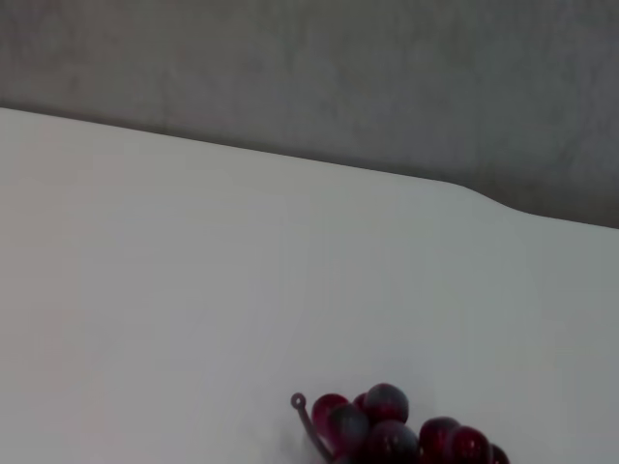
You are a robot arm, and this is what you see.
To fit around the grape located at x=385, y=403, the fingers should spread 16 millimeters.
